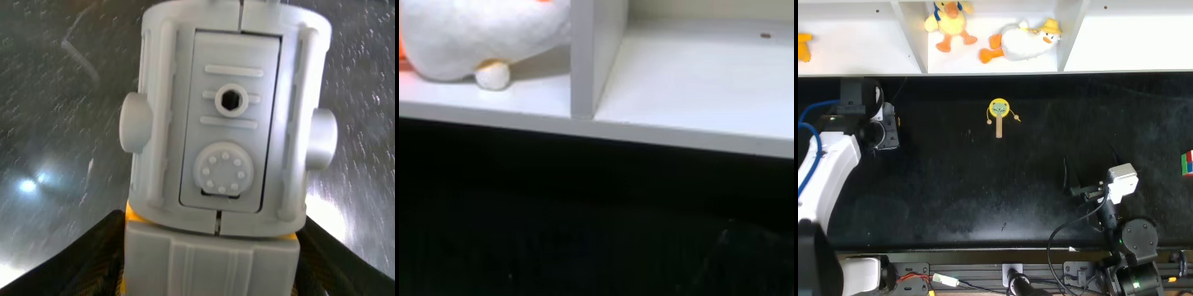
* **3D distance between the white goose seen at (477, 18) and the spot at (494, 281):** 16 cm.
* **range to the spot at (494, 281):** 33 cm.
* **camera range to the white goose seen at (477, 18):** 33 cm.
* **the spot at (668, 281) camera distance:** 34 cm.
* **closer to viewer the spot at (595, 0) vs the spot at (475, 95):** The spot at (595, 0).
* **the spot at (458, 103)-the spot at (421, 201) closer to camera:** The spot at (458, 103).
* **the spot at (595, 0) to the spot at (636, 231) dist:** 16 cm.
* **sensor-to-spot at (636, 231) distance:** 37 cm.
